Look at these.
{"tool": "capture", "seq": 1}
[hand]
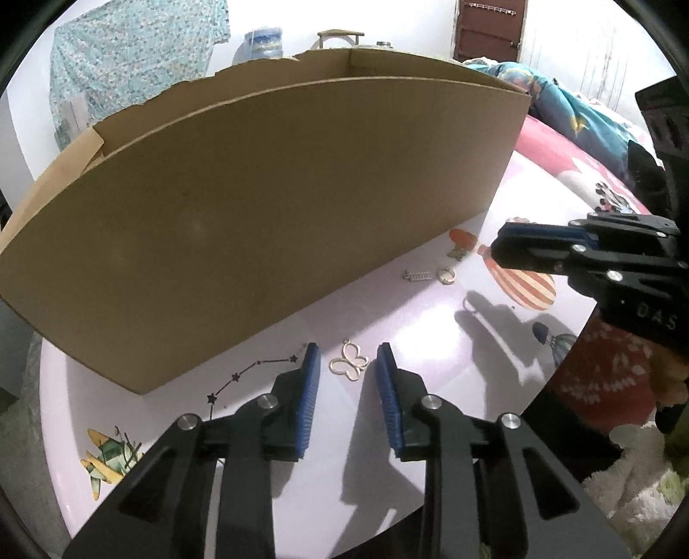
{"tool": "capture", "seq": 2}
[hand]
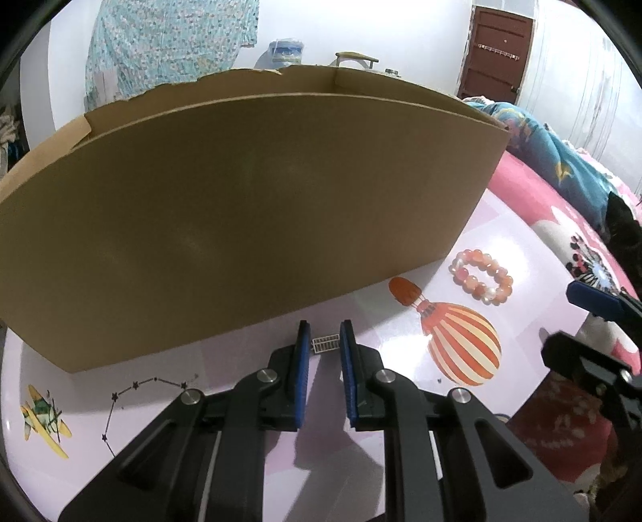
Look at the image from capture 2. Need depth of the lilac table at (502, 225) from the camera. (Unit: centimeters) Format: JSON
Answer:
{"value_cm": 20.2}
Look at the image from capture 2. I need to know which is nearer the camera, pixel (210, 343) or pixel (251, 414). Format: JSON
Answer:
{"value": "pixel (251, 414)"}
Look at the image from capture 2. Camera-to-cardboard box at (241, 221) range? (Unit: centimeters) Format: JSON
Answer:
{"value_cm": 7.4}
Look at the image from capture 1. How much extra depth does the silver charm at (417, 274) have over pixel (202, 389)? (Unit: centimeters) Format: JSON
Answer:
{"value_cm": 4.2}
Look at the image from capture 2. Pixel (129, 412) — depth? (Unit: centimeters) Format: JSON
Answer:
{"value_cm": 8.4}
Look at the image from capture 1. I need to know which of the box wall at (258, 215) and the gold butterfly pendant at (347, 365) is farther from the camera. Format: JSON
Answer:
{"value": "gold butterfly pendant"}
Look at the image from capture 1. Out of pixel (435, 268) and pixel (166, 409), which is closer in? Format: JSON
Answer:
{"value": "pixel (166, 409)"}
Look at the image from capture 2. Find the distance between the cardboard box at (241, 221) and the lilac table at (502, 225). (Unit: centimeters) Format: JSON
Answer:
{"value_cm": 25.0}
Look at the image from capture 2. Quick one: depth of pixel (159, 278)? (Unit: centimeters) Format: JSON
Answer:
{"value_cm": 7.5}
